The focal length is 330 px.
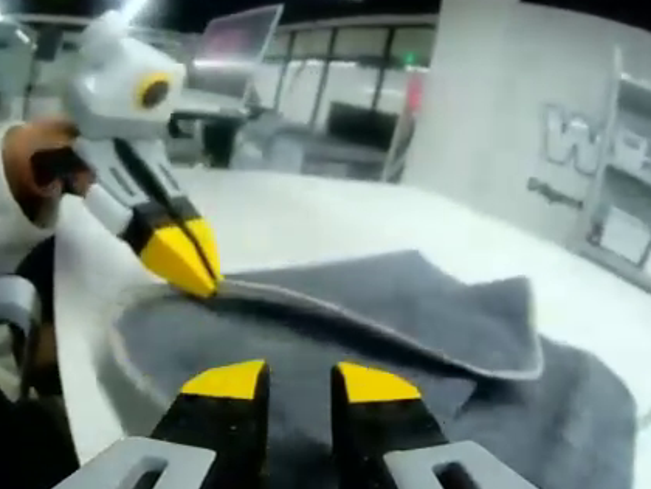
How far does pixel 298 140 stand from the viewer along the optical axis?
92.41 inches

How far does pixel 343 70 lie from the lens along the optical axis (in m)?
4.208

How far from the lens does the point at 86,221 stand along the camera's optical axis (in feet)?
0.940

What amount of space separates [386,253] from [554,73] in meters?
2.859

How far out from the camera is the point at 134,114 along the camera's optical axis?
0.177 m

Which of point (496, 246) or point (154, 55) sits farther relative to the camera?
point (496, 246)

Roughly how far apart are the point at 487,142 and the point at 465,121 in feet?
0.849

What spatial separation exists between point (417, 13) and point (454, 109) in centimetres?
167.4

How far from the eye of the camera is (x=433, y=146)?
8.996 ft

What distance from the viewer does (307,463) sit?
0.409ft

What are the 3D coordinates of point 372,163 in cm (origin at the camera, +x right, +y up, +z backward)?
(42.5, 70.2, -283.3)

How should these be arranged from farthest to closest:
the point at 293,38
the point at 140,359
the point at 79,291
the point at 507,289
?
the point at 293,38 → the point at 507,289 → the point at 79,291 → the point at 140,359

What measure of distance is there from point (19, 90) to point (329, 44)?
453.7 cm

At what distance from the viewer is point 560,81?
2000 mm

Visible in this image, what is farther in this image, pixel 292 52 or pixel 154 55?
pixel 292 52

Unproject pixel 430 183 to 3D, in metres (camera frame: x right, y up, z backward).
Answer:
(0.943, 0.522, -2.818)

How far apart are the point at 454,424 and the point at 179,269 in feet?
0.625

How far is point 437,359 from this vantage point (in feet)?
0.665

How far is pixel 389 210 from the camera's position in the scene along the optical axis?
2.291 ft

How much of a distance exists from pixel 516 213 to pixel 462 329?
8.896ft

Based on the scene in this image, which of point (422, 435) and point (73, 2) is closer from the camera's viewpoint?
point (422, 435)

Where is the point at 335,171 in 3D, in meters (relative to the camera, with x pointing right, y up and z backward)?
(0.086, 0.579, -2.596)

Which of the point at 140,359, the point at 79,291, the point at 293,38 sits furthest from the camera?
the point at 293,38
